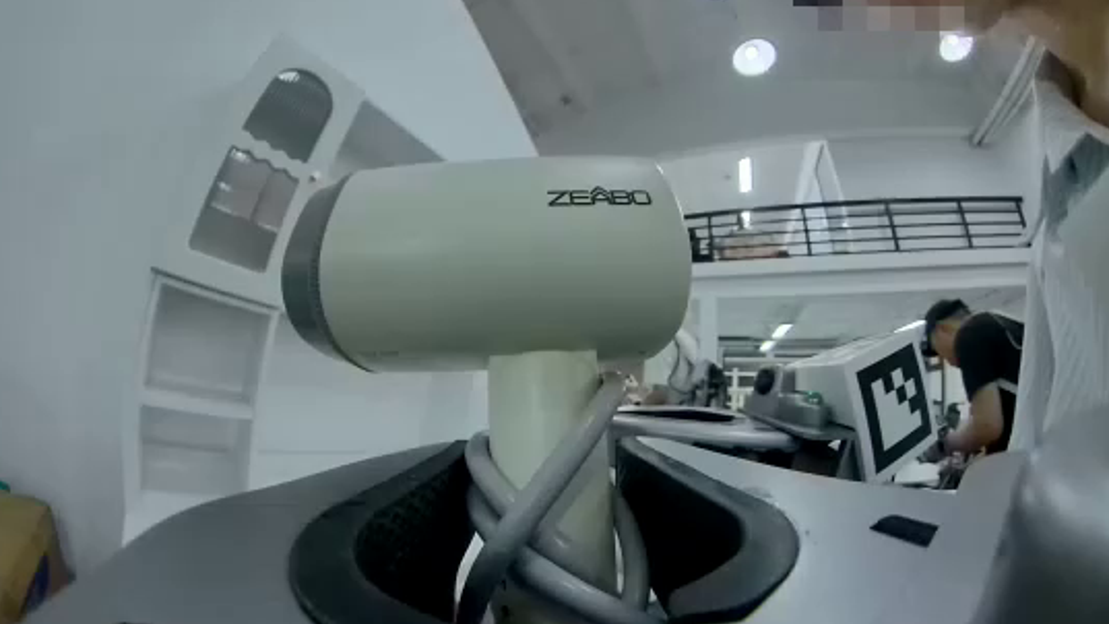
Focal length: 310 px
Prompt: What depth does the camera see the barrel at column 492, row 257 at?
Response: ~7.6 cm

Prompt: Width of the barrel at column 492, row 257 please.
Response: ~5.5 cm

